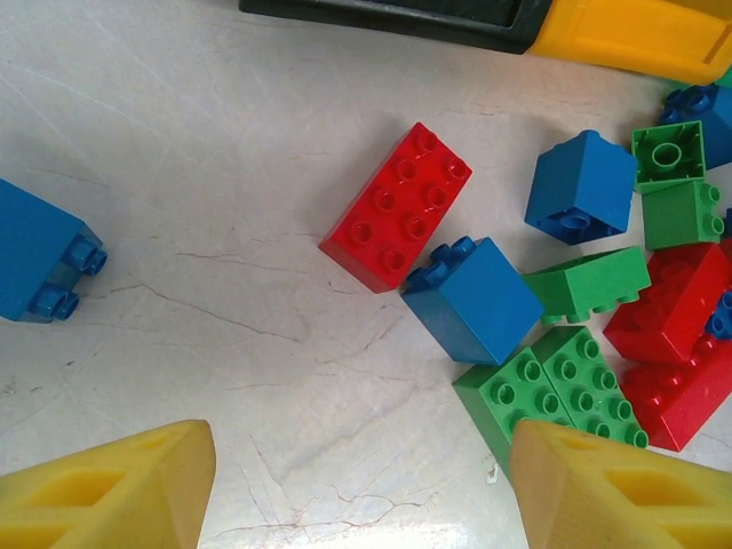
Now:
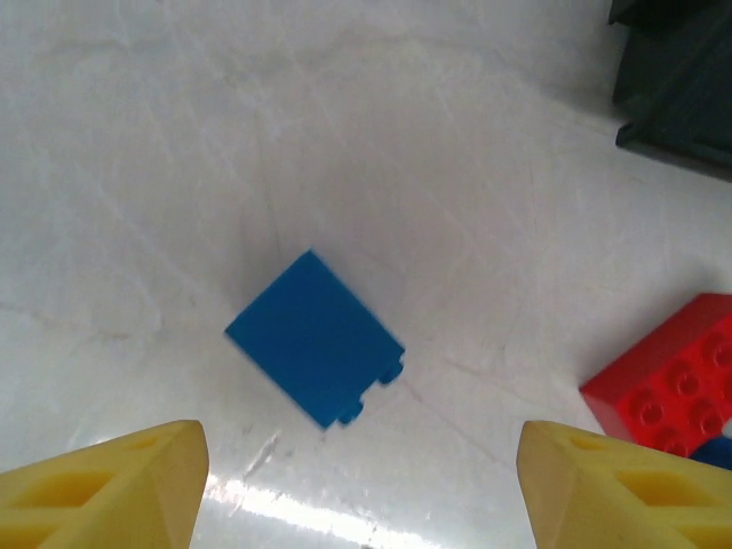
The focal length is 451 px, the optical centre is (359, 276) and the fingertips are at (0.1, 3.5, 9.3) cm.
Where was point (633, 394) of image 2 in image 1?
[345, 224]
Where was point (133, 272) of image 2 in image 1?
out of view
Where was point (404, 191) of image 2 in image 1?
[80, 107]
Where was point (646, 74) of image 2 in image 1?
out of view
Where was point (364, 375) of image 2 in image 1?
[40, 253]
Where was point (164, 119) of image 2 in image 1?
out of view
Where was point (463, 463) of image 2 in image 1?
[231, 344]
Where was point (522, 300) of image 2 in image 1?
[236, 181]
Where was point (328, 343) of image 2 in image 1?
out of view
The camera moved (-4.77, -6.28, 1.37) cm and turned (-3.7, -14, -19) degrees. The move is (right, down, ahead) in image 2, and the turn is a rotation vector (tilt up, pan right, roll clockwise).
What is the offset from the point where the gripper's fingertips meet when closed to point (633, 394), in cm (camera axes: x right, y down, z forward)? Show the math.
Same point in image 1: (345, 224)
Lens distortion: small
Without the rotation = (345, 224) rotated by (3.7, 14, 19) degrees = (479, 210)
Shift in y = 210 - 394 = -184 px
Pixels from centre = 210 - 276 = -66 px
Depth = (focal length * move down - pixels from centre * move ahead) / shift = (451 * (-6.28) - (-66) * 1.37) / (-184) = (-2832.28 - (-90.42)) / (-184) = -2741.86 / (-184) = 14.9 cm
Right of the camera ≈ 9.2 cm
Down from the camera ≈ 4.0 cm
From the fingertips = (right, down, depth) - fingertips = (9.2, 4.0, 14.9) - (0.1, 3.5, 9.3) = (9.1, 0.5, 5.6) cm
Between the fingers? no
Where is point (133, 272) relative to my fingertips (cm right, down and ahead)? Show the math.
Same point in image 1: out of view, so can't triangulate
Estimated depth ≈ 14.1 cm
Right of the camera = (x - centre x) * depth / focal length = (133 - 359) * 14.1 / 451 = -7.1 cm
Down from the camera = (y - centre y) * depth / focal length = (272 - 276) * 14.1 / 451 = -0.1 cm
From the fingertips = (right, down, depth) - fingertips = (-7.1, -0.1, 14.1) - (0.1, 3.5, 9.3) = (-7.2, -3.6, 4.8) cm
Between the fingers? no
